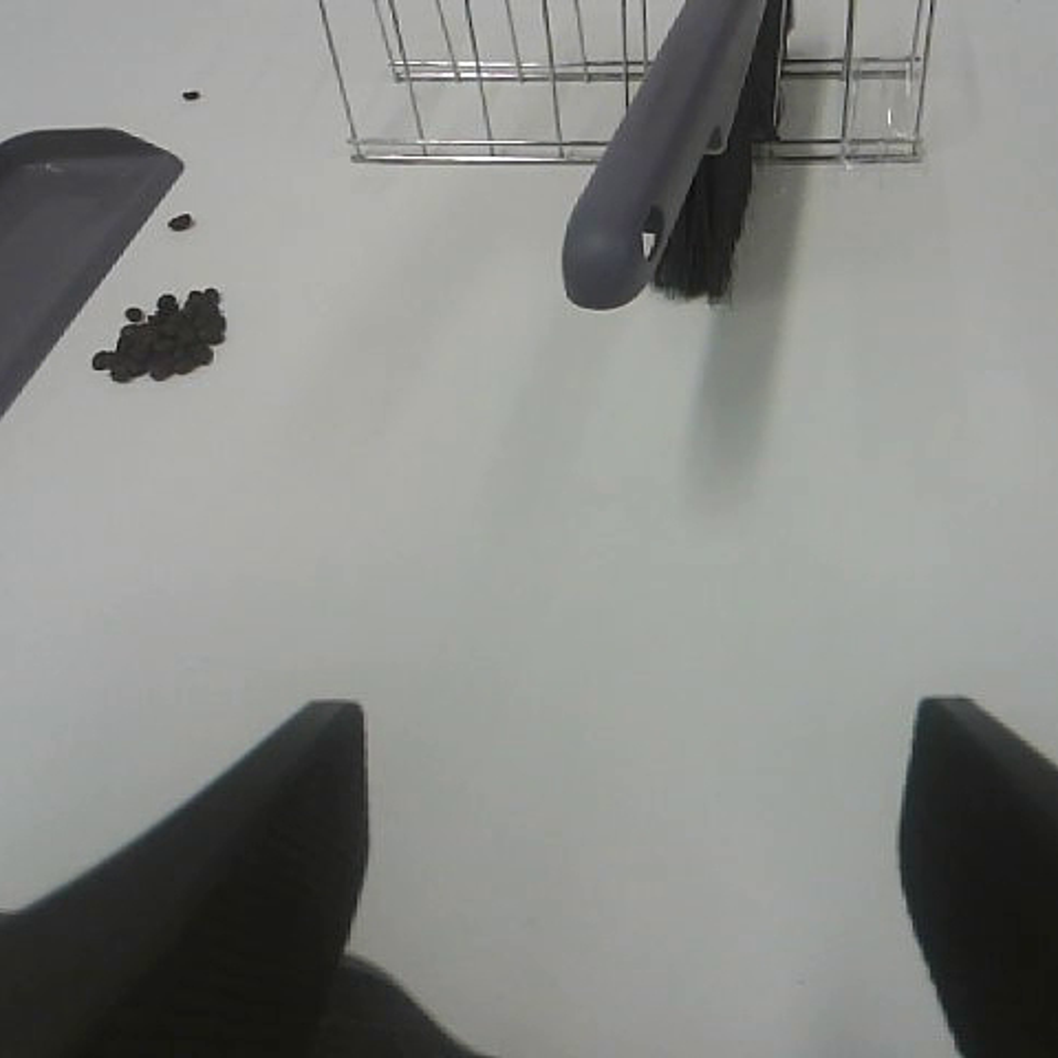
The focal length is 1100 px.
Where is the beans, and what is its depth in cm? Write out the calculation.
Pixel: (164, 333)
Edges: (96, 352), (225, 324)
Span in the image = sqrt((225 - 96)^2 + (352 - 324)^2) = 132 px
Physical span ≈ 5.9 cm
Depth = focal length * physical span / span in the image = 1100 * 5.9 / 132 = 49.2 cm
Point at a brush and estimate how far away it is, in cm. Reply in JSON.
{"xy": [679, 142], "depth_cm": 36.4}
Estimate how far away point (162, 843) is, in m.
0.09
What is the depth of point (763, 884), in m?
0.33
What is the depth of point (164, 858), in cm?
8.3
